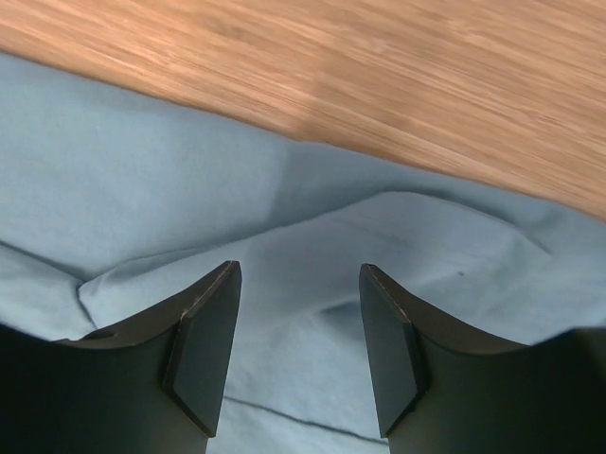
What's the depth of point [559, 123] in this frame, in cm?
16.6 centimetres, roughly.
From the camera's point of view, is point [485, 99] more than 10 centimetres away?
Yes
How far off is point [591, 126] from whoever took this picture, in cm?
I'd say 16.5 centimetres.
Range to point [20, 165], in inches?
I'd say 8.1 inches.
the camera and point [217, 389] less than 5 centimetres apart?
No
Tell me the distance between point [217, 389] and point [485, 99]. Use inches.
I'd say 6.4 inches.
